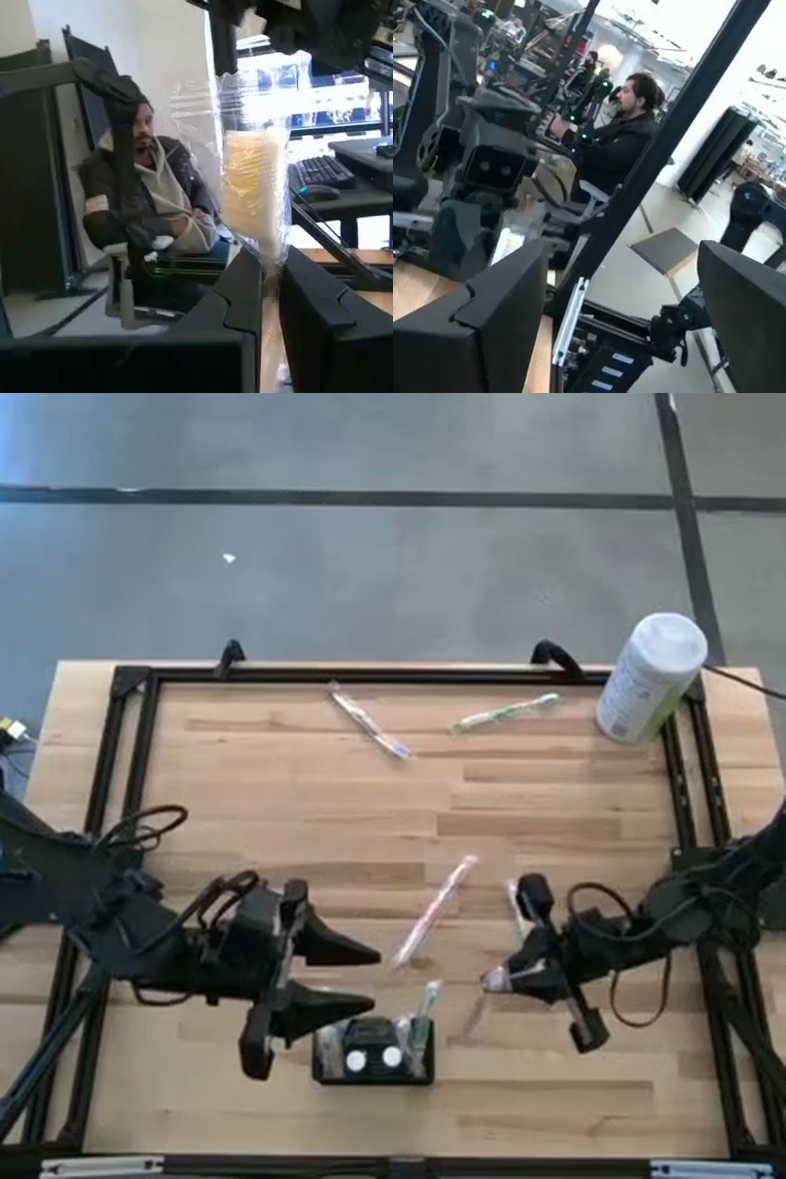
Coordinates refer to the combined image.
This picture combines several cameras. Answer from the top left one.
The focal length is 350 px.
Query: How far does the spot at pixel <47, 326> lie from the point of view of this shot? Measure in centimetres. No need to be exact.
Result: Approx. 225 centimetres.
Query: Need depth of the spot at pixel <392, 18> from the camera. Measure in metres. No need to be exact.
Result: Approx. 0.22 metres.
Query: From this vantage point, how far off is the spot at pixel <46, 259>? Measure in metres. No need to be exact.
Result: Approx. 2.65 metres.
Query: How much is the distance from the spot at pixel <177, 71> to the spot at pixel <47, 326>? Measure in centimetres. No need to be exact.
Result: Approx. 229 centimetres.
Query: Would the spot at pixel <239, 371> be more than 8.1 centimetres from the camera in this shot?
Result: No.
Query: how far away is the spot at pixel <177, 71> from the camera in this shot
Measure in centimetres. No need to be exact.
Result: Approx. 325 centimetres.
